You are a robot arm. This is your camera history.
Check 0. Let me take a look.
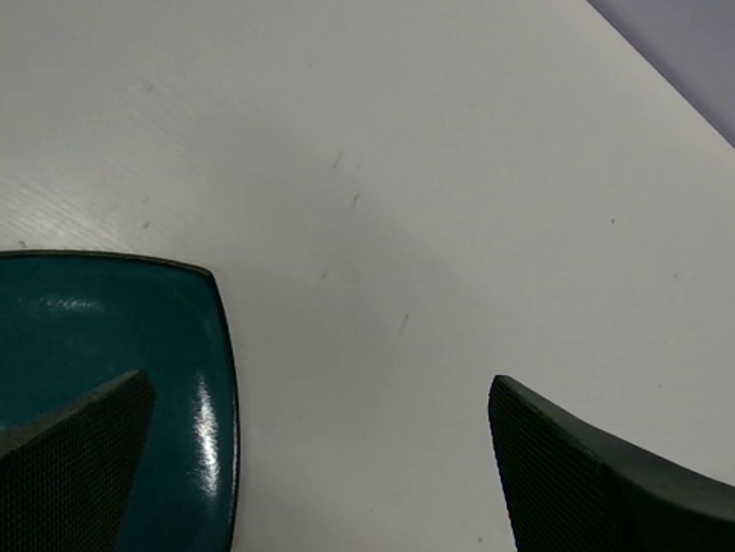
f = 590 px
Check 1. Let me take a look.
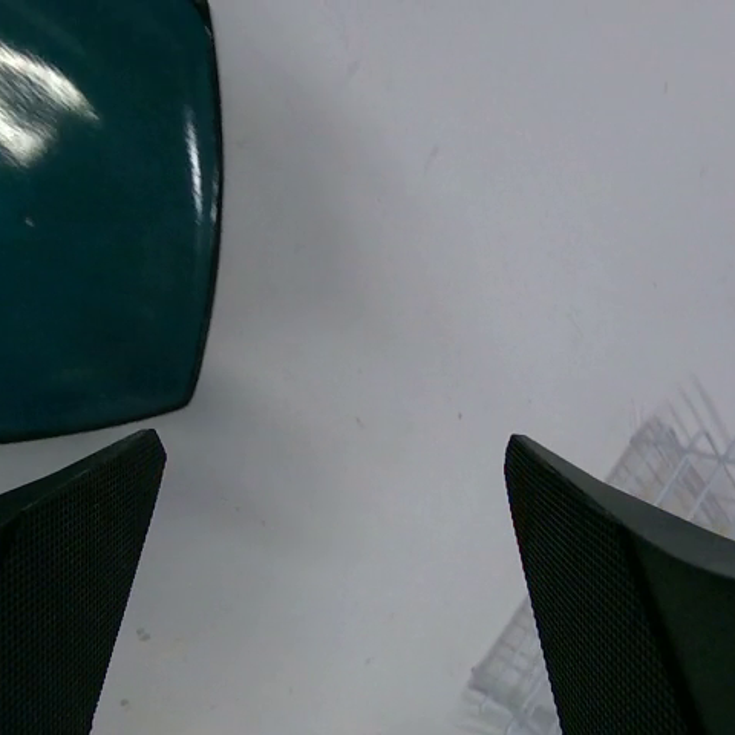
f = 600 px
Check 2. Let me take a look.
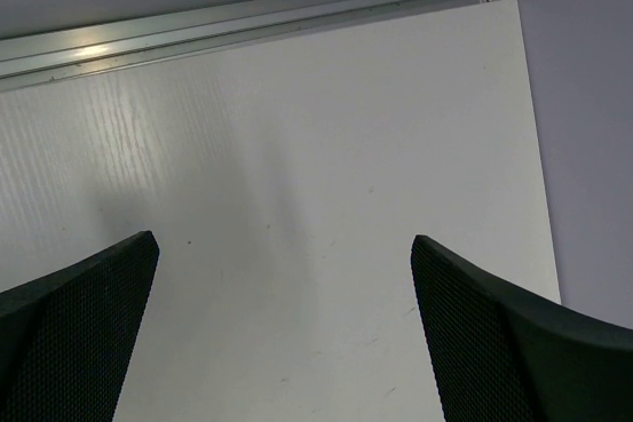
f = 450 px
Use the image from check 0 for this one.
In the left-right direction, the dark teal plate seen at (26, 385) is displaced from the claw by 157 millimetres to the left.
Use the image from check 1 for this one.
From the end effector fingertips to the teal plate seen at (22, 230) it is 158 millimetres.
